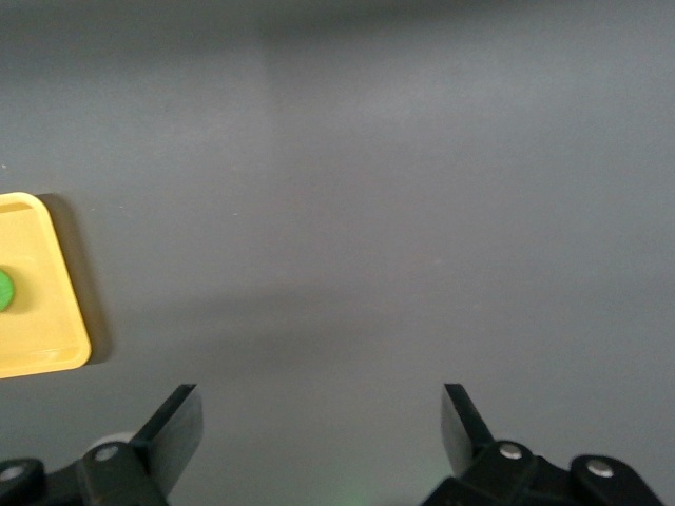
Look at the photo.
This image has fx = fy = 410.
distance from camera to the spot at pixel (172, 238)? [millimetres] 584 millimetres.
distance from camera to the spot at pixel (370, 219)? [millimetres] 565 millimetres.
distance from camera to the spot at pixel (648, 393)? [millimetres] 607 millimetres.
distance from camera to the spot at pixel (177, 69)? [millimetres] 530 millimetres.
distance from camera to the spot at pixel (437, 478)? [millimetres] 656 millimetres.
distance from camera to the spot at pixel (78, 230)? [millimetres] 588 millimetres.
